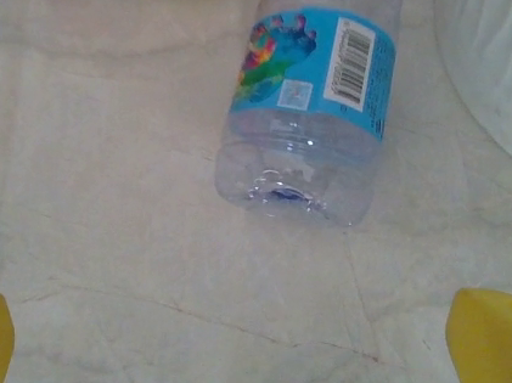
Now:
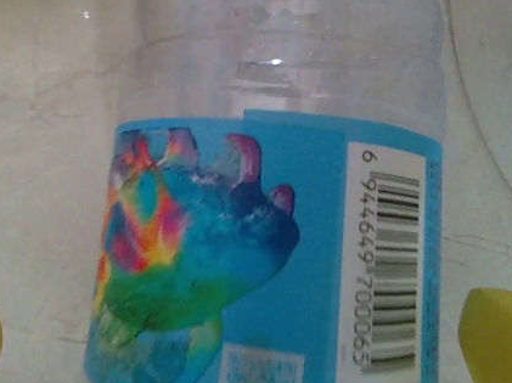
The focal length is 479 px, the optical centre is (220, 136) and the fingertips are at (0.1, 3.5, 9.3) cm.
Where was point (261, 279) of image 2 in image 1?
[300, 59]
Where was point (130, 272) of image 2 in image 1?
[252, 68]
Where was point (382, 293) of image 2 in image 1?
[347, 70]
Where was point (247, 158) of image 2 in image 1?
[300, 22]
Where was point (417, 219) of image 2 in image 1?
[367, 53]
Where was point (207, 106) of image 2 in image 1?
[289, 7]
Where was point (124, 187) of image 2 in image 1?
[253, 44]
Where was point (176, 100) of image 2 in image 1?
[277, 8]
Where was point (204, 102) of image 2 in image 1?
[287, 7]
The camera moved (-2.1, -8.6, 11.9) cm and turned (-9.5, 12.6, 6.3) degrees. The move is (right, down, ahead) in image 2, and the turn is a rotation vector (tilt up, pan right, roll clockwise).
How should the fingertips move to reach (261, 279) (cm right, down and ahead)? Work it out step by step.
In image 1: (300, 59)
Lens distortion: small
With the camera's turn undone = (300, 59) rotated by (9.5, -12.6, -6.3) degrees = (181, -27)
Parallax in y = -27 - 279 = -306 px
Pixels from centre = -27 - 136 = -163 px
Depth = (focal length · move down - pixels from centre · move ahead) / parallax = (479 · (-8.6) - (-163) · 11.9) / (-306) = (-4119.4 - (-1939.7)) / (-306) = -2179.7 / (-306) = 7.1 cm
Right of the camera = (x - centre x) · depth / focal length = (261 - 220) · 7.1 / 479 = 0.6 cm
Down from the camera = (y - centre y) · depth / focal length = (279 - 136) · 7.1 / 479 = 2.1 cm
From the fingertips = (right, down, depth) - fingertips = (0.6, 2.1, 7.1) - (0.1, 3.5, 9.3) = (0.5, -1.4, -2.2) cm
Is that point where the fingertips would close? no
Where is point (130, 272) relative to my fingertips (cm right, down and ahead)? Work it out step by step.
In image 1: (252, 68)
Lens distortion: small
With the camera's turn undone = (252, 68) rotated by (9.5, -12.6, -6.3) degrees = (133, -15)
Parallax in y = -15 - 272 = -287 px
Pixels from centre = -15 - 136 = -151 px
Depth = (focal length · move down - pixels from centre · move ahead) / parallax = (479 · (-8.6) - (-151) · 11.9) / (-287) = (-4119.4 - (-1796.9)) / (-287) = -2322.5 / (-287) = 8.1 cm
Right of the camera = (x - centre x) · depth / focal length = (130 - 220) · 8.1 / 479 = -1.5 cm
Down from the camera = (y - centre y) · depth / focal length = (272 - 136) · 8.1 / 479 = 2.3 cm
From the fingertips = (right, down, depth) - fingertips = (-1.5, 2.3, 8.1) - (0.1, 3.5, 9.3) = (-1.6, -1.2, -1.2) cm
Is that point where the fingertips would close? maybe
